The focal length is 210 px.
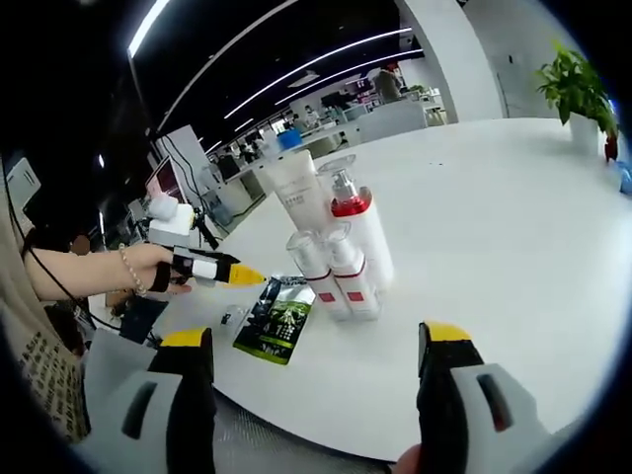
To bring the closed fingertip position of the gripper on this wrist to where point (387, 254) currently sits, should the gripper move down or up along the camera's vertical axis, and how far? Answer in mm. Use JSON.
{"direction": "up", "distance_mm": 34}

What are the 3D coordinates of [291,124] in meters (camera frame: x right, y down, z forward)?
(-0.585, -2.846, 4.778)

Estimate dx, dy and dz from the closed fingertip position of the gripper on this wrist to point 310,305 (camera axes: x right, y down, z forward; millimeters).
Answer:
(-17, 41, 149)

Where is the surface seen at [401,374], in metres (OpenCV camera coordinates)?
(0.081, 0.129, 0.149)

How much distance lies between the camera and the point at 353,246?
0.177 meters

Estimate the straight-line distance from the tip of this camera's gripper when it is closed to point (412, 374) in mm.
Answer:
108

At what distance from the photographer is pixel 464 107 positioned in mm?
1603

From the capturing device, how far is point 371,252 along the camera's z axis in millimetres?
209

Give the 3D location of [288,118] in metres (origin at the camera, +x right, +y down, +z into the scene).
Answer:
(-0.662, -3.002, 4.716)

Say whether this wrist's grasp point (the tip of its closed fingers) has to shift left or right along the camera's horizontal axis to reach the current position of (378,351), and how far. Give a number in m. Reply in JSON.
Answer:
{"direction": "right", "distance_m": 0.054}

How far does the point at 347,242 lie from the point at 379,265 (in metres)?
0.072

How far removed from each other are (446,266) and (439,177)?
281 millimetres

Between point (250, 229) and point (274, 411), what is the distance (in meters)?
0.563

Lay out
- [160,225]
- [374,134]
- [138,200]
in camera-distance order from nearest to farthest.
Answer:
[160,225], [374,134], [138,200]

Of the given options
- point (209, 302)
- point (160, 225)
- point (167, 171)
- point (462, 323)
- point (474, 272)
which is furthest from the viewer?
point (167, 171)

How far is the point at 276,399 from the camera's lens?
0.174 metres

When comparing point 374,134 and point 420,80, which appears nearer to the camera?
point 374,134

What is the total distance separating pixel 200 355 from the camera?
0.230ft

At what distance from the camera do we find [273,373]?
206 millimetres

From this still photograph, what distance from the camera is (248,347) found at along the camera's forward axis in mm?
255

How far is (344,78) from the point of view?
3965mm

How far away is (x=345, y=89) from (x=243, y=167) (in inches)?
118.57

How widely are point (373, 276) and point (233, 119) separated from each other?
217.78 inches

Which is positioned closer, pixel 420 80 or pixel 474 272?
pixel 474 272

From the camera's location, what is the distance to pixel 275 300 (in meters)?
0.313

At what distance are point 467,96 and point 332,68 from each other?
3.679 meters

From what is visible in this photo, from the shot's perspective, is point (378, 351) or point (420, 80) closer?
point (378, 351)
